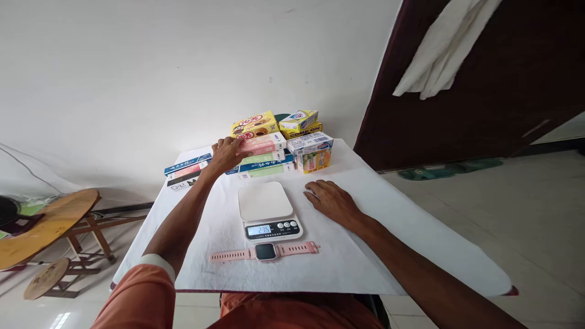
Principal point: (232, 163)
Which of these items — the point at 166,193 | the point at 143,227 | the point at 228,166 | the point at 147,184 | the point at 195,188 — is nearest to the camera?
the point at 195,188

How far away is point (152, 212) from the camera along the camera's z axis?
53.5cm

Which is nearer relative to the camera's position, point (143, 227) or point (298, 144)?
point (298, 144)

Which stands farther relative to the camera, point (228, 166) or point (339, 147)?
point (339, 147)

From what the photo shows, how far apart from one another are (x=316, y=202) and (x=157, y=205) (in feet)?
1.759

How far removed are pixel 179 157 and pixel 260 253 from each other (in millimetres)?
677

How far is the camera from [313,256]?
0.290 metres

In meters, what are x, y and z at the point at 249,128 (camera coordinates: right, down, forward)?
(0.053, -0.143, 0.455)

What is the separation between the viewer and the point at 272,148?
1.349 ft

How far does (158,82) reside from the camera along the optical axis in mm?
667

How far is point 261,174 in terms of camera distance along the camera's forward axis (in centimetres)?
50.2

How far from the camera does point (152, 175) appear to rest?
1216mm

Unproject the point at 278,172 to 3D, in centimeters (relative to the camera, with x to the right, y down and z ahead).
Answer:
(15.4, 4.3, 49.3)

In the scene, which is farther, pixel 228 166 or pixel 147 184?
pixel 147 184

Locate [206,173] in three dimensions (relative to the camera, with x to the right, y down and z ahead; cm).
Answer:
(-6.1, 3.2, 33.6)

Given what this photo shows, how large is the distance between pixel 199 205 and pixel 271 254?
0.199 m

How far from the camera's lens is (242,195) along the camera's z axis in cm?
42.5

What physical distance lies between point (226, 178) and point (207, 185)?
0.767 ft

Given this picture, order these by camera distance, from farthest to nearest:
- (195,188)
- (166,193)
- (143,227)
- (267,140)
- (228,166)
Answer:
(166,193)
(143,227)
(267,140)
(228,166)
(195,188)

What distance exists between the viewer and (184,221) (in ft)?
0.931

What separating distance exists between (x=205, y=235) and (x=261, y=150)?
13.31 inches

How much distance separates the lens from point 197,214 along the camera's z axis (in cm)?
30.5

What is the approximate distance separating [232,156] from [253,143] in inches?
4.02
